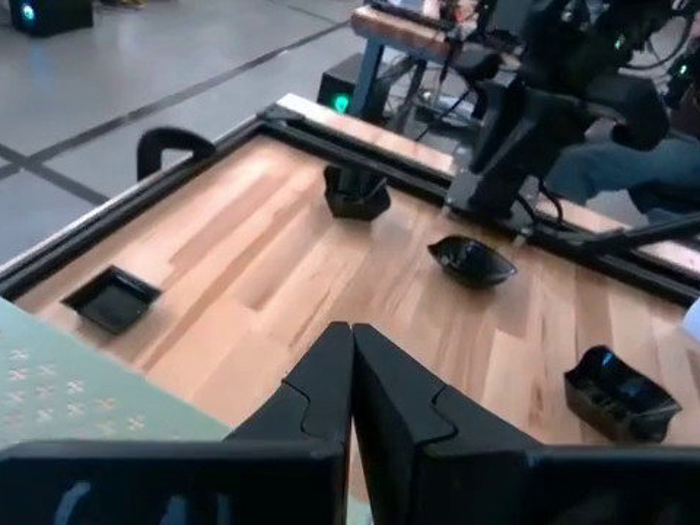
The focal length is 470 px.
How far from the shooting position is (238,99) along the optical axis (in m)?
2.863

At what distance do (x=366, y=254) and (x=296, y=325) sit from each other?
152mm

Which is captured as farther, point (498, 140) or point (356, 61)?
point (356, 61)

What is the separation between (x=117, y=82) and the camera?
2666mm

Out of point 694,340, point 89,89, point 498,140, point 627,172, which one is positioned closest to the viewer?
point 498,140

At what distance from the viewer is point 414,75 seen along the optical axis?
272.5 cm

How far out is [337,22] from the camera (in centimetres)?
471.9

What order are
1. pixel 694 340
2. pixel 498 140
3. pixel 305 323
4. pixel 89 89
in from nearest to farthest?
pixel 498 140 < pixel 305 323 < pixel 694 340 < pixel 89 89

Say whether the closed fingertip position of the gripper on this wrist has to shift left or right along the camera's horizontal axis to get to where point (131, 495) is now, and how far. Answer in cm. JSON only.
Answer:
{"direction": "left", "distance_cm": 1.8}

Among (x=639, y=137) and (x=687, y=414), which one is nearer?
(x=639, y=137)

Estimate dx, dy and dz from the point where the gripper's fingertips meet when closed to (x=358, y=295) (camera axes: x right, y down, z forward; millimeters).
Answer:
(6, 16, 404)

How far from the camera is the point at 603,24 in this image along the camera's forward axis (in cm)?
38.3

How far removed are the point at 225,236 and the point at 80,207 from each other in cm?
154.9

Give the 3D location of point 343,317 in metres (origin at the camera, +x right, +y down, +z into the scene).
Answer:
(-0.008, 0.056, 0.483)

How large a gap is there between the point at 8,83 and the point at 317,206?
8.599 ft

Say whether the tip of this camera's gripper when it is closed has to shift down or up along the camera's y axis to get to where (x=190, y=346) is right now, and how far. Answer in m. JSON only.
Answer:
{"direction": "down", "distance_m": 0.054}

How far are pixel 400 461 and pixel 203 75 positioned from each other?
335.2 centimetres

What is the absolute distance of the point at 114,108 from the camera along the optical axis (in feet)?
7.957

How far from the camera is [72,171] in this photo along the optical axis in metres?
1.930

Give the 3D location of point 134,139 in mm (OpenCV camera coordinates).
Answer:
(-1058, -606, 2245)

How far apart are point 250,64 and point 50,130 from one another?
1621 millimetres

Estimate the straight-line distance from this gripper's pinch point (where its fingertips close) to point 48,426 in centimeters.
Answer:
14.6

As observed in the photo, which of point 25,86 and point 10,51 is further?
point 10,51

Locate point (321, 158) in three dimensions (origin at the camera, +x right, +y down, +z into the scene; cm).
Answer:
(-4.5, -15.9, 72.3)

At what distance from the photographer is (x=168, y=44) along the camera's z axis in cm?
327.4

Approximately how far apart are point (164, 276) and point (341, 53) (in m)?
3.975

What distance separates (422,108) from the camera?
2.837 meters
